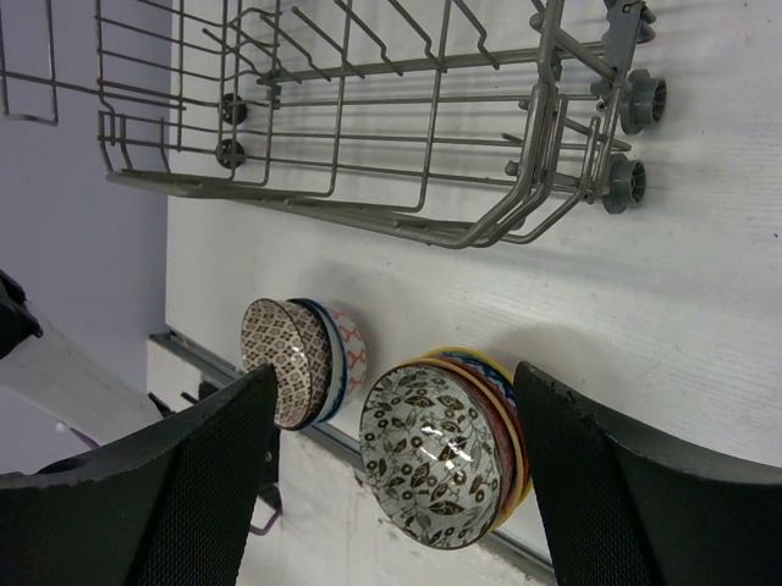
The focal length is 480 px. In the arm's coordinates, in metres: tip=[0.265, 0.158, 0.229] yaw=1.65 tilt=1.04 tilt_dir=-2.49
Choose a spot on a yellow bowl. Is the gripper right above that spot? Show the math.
Yellow bowl: pixel (506, 509)
Where the gripper would land: (624, 312)
Gap right in the picture ≈ -0.038 m
Gap up in the picture ≈ -0.114 m
Picture right, in the arm's axes = (cos(yaw), sin(yaw)) = (cos(1.65), sin(1.65)) = (-0.079, 0.997)
Picture up, in the arm's axes = (-sin(yaw), cos(yaw)) = (-0.997, -0.079)
Move = gap right · picture right + gap up · picture up = -0.038 · (-0.079, 0.997) + (-0.114) · (-0.997, -0.079) = (0.117, -0.029) m
Target = tip + move = (0.265, 0.158) + (0.117, -0.029) = (0.382, 0.129) m
Distance to move = √(0.117² + (-0.029)²) = 0.121 m
Lined up (within 0.02 m)? 0.121 ≥ 0.02, so no
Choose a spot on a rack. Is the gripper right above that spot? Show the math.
Rack: pixel (284, 116)
Where the gripper would land: (624, 312)
Gap right in the picture ≈ -0.346 m
Gap up in the picture ≈ 0.189 m
Picture right, in the arm's axes = (cos(yaw), sin(yaw)) = (cos(1.65), sin(1.65)) = (-0.079, 0.997)
Picture up, in the arm's axes = (-sin(yaw), cos(yaw)) = (-0.997, -0.079)
Move = gap right · picture right + gap up · picture up = -0.346 · (-0.079, 0.997) + 0.189 · (-0.997, -0.079) = (-0.161, -0.360) m
Target = tip + move = (0.265, 0.158) + (-0.161, -0.360) = (0.104, -0.202) m
Distance to move = √((-0.161)² + (-0.360)²) = 0.394 m
Lined up (within 0.02 m)? 0.394 ≥ 0.02, so no
